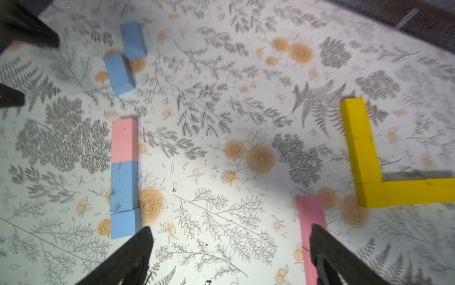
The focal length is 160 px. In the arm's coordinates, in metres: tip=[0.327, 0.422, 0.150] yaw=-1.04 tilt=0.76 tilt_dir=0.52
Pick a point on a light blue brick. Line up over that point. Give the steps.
Light blue brick: pixel (124, 170)
Spot straight below the gripper: (229, 212)
Gap right in the picture ≈ -0.147 m
Gap up in the picture ≈ 0.050 m
Picture right, in the arm's axes = (cos(yaw), sin(yaw)) = (cos(-1.04), sin(-1.04)) = (0.506, -0.862)
Picture up, in the arm's axes = (-sin(yaw), cos(yaw)) = (0.862, 0.506)
Move = gap right × picture right + gap up × picture up = -0.147 × (0.506, -0.862) + 0.050 × (0.862, 0.506) = (-0.031, 0.152) m
New position = tip + move = (0.327, 0.422) + (-0.031, 0.152) = (0.296, 0.574) m
Length of the move = √((-0.031)² + 0.152²) = 0.155 m
Lined up to begin with (within 0.02 m)? 0.155 ≥ 0.02, so no
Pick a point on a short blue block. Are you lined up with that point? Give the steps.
Short blue block: pixel (122, 82)
Spot straight below the gripper: (229, 212)
Gap right in the picture ≈ -0.172 m
Gap up in the picture ≈ 0.180 m
Picture right, in the arm's axes = (cos(yaw), sin(yaw)) = (cos(-1.04), sin(-1.04)) = (0.506, -0.862)
Picture up, in the arm's axes = (-sin(yaw), cos(yaw)) = (0.862, 0.506)
Move = gap right × picture right + gap up × picture up = -0.172 × (0.506, -0.862) + 0.180 × (0.862, 0.506) = (0.068, 0.239) m
New position = tip + move = (0.327, 0.422) + (0.068, 0.239) = (0.395, 0.661) m
Length of the move = √(0.068² + 0.239²) = 0.248 m
Lined up (within 0.02 m)? 0.248 ≥ 0.02, so no
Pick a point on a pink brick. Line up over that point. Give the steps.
Pink brick: pixel (125, 126)
Spot straight below the gripper: (229, 212)
Gap right in the picture ≈ -0.154 m
Gap up in the picture ≈ 0.110 m
Picture right, in the arm's axes = (cos(yaw), sin(yaw)) = (cos(-1.04), sin(-1.04)) = (0.506, -0.862)
Picture up, in the arm's axes = (-sin(yaw), cos(yaw)) = (0.862, 0.506)
Move = gap right × picture right + gap up × picture up = -0.154 × (0.506, -0.862) + 0.110 × (0.862, 0.506) = (0.017, 0.188) m
New position = tip + move = (0.327, 0.422) + (0.017, 0.188) = (0.344, 0.610) m
Length of the move = √(0.017² + 0.188²) = 0.189 m
Lined up to begin with (within 0.02 m)? 0.189 ≥ 0.02, so no
